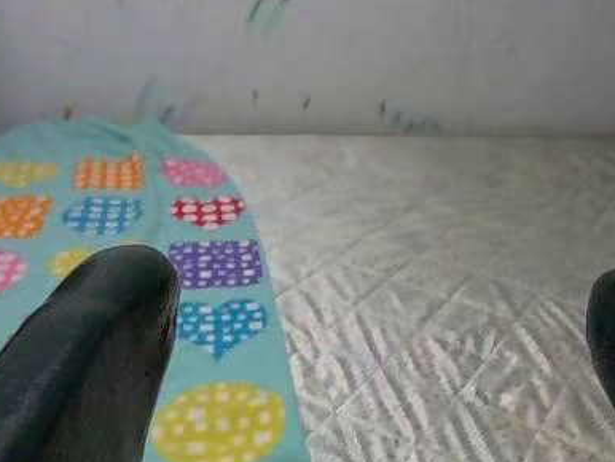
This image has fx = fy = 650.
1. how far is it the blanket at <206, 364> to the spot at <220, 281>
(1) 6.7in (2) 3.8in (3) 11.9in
1
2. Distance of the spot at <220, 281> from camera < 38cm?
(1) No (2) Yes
1
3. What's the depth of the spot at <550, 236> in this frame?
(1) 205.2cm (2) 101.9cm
2
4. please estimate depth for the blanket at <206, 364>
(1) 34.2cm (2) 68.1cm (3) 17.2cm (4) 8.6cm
2
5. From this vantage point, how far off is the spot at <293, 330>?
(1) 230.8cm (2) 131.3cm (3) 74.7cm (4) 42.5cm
3
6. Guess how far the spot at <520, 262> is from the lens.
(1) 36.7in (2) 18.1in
1
